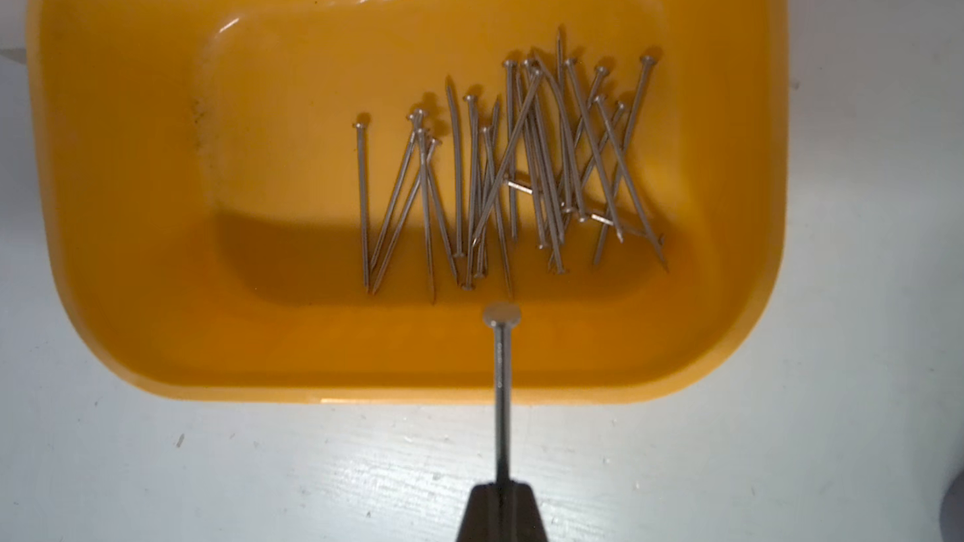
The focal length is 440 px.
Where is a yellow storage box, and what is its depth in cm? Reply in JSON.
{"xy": [153, 151], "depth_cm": 18.7}
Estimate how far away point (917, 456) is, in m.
0.190
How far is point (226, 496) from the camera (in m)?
0.231
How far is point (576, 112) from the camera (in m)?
0.192
